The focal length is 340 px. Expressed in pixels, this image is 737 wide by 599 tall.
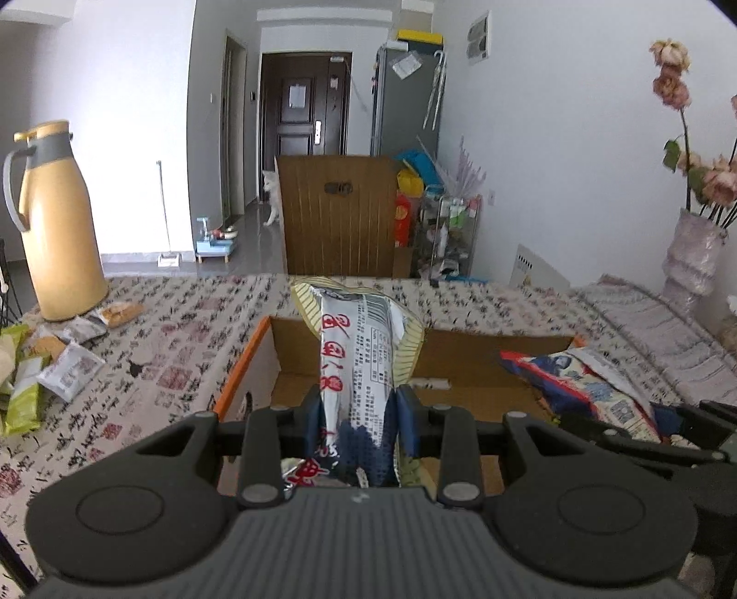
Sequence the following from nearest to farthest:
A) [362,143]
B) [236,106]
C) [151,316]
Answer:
[151,316] → [236,106] → [362,143]

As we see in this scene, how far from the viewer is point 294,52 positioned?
350.2 centimetres

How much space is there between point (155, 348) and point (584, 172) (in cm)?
129.4

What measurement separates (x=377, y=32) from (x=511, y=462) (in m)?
4.88

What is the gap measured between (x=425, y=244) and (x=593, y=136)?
1301 millimetres

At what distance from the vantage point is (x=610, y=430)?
0.13 m

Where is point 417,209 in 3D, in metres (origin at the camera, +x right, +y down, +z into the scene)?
(0.376, -0.669, 2.248)

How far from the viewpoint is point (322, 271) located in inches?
43.70

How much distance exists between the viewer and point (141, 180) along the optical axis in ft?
7.13

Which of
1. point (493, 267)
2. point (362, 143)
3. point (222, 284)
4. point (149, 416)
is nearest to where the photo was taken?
point (149, 416)

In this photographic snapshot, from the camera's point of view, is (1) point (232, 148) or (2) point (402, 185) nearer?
(2) point (402, 185)

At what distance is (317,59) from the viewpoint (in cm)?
360.9

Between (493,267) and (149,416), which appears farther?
(493,267)

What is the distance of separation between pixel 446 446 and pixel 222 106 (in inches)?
142.83

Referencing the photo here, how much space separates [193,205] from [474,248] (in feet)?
6.98

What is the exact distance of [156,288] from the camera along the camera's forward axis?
0.52 metres

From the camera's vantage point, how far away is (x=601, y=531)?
39mm

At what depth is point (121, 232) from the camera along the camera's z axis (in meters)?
2.34

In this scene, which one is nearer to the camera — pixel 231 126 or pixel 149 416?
pixel 149 416

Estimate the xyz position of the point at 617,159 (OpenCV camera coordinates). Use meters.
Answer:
(0.790, -0.460, 0.773)

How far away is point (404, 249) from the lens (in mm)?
1884

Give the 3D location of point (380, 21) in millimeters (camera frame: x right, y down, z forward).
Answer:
(228, -3570, 3190)

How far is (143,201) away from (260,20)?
2894mm
